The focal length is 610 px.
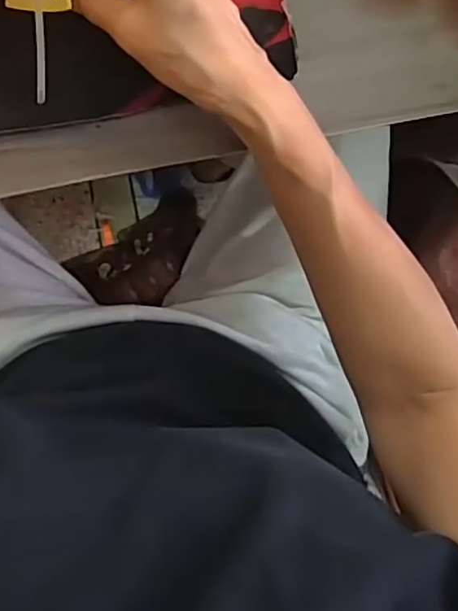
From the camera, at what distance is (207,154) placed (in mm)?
347

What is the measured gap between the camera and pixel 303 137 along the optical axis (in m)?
0.296

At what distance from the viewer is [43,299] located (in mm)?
496

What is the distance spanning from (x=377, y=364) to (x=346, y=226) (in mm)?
81

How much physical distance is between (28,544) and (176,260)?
0.335 meters

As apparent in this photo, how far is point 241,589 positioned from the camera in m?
0.227

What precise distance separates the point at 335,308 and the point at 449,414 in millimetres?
79

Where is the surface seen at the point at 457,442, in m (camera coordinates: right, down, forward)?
(0.115, 0.064, 0.325)

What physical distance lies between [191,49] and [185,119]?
67mm

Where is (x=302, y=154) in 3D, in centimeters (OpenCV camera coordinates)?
(3.7, -7.7, 29.6)

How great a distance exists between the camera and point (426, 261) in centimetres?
48.7

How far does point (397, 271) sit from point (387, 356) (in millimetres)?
48

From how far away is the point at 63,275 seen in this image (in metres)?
0.524

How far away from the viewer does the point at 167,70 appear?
28.4 cm

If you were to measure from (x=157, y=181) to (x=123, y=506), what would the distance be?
768 millimetres

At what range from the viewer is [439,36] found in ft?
1.117

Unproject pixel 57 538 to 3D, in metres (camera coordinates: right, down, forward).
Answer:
(-0.059, 0.076, 0.243)

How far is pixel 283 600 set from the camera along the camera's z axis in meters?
0.225
